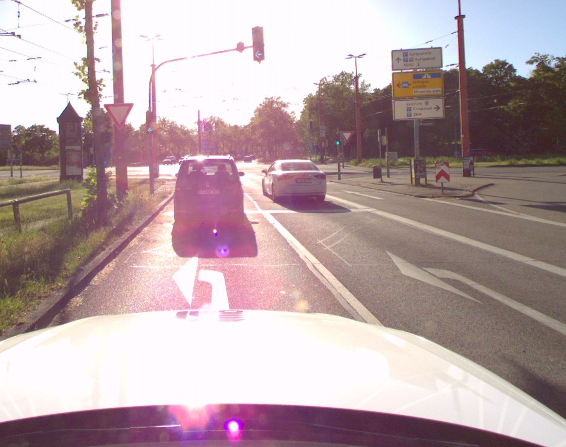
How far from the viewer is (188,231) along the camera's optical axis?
28.7ft

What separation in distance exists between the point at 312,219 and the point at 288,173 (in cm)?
350

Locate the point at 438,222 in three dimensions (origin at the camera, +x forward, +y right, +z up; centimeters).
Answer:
(1016, 331, 8)

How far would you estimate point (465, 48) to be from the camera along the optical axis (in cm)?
2738

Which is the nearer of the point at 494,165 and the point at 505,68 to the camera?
the point at 494,165

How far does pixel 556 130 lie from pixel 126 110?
216ft

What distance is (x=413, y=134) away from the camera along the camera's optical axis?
233 feet

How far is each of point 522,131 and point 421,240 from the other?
65.6m

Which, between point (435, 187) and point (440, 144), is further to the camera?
point (440, 144)

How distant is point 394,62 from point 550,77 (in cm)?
5625

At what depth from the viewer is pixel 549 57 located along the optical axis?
65.5 metres

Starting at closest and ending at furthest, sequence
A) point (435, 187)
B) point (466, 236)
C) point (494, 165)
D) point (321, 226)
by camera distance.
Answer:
point (466, 236)
point (321, 226)
point (435, 187)
point (494, 165)

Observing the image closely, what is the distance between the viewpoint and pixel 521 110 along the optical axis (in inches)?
2707

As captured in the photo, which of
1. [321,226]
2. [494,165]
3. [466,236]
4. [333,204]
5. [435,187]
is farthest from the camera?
[494,165]

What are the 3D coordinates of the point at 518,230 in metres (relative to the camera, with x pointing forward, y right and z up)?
(9.38, 4.49, -0.04)

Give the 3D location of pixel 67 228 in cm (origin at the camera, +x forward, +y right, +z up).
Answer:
(737, -409, -15)

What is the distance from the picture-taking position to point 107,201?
30.0ft

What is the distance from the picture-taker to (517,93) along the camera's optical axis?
64.7 m

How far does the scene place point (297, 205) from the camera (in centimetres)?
1337

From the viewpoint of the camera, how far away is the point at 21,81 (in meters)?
16.3

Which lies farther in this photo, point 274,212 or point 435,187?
point 435,187

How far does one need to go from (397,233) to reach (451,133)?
202ft

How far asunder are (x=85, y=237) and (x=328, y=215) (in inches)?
248
